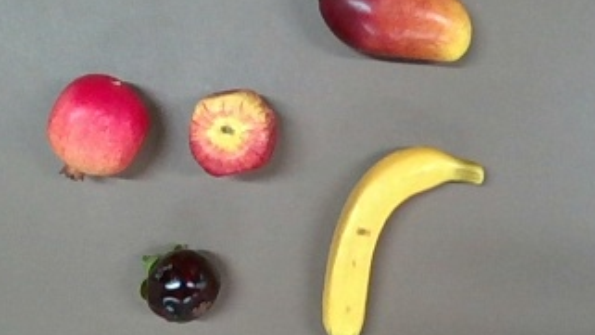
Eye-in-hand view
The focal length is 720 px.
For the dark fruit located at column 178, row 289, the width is 62 millimetres.
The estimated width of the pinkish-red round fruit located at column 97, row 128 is 75 millimetres.
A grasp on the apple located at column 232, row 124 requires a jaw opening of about 66 millimetres.
